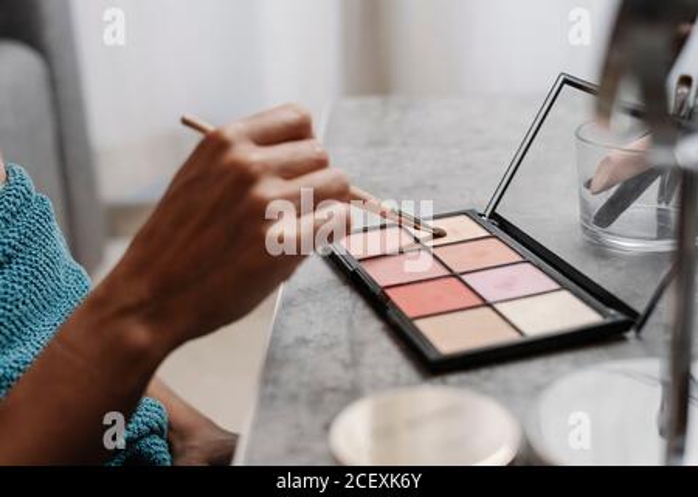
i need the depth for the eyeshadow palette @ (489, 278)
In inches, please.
About 30.8 in.

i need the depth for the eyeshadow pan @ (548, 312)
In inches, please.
About 29.2 in.

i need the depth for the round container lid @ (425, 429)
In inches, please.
About 26.1 in.

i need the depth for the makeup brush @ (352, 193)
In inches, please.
About 29.6 in.

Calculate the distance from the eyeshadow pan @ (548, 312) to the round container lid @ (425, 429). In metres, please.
About 0.115 m.

